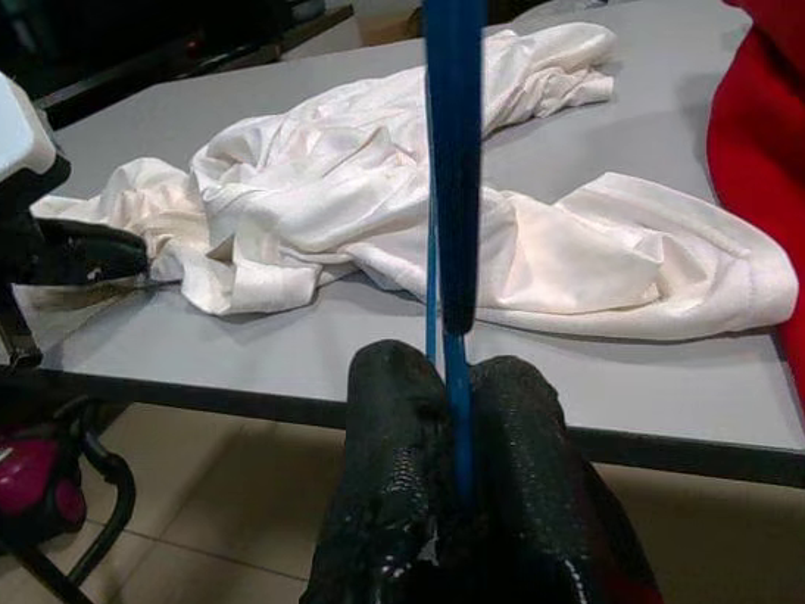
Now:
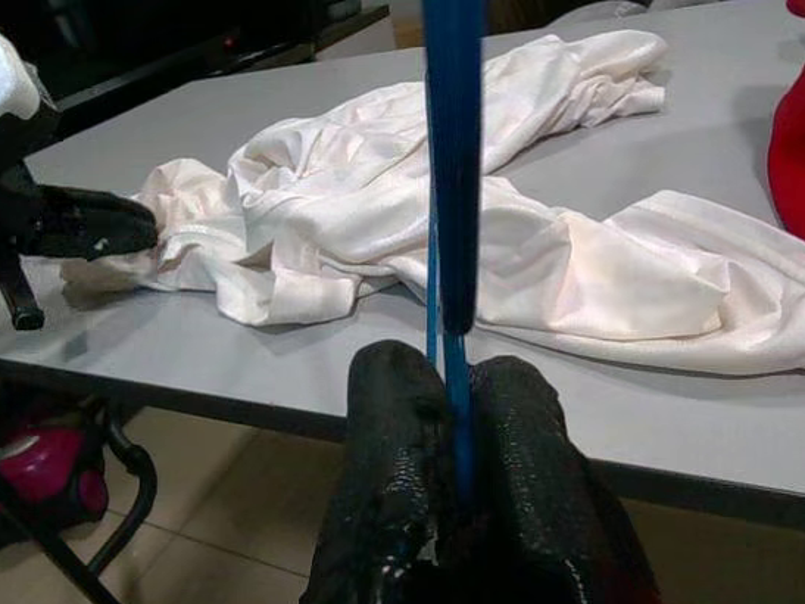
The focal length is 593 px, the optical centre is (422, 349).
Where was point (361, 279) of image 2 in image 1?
[321, 267]
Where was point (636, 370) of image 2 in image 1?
[581, 340]
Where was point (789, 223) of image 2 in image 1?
[723, 199]
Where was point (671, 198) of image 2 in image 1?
[615, 179]
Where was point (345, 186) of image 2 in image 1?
[303, 178]
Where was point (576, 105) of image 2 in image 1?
[528, 96]
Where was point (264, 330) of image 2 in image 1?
[227, 320]
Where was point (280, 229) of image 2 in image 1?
[241, 221]
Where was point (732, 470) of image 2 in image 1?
[665, 426]
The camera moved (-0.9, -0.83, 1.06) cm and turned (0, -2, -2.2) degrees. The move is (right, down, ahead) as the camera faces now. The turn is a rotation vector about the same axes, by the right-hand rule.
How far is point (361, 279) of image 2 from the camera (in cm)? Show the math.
Same point in image 1: (321, 267)
Lens distortion: small
Without the rotation = (321, 267) rotated by (0, 2, 2.2) degrees = (345, 264)
Parallax in x = 345 - 361 = -16 px
Pixels from centre = 345 - 422 = -77 px
Depth = (focal length × move right - pixels from centre × move ahead) / parallax = (593 × (-0.9) - (-77) × 1.06) / (-16) = (-533.7 - (-81.62)) / (-16) = -452.08 / (-16) = 28.3 cm
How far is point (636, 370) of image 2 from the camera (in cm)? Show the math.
Same point in image 1: (581, 340)
Lens distortion: small
Without the rotation = (581, 340) rotated by (0, 2, 2.2) degrees = (604, 346)
Parallax in x = 604 - 636 = -32 px
Pixels from centre = 604 - 422 = 182 px
Depth = (focal length × move right - pixels from centre × move ahead) / parallax = (593 × (-0.9) - 182 × 1.06) / (-32) = (-533.7 - 192.92) / (-32) = -726.62 / (-32) = 22.7 cm
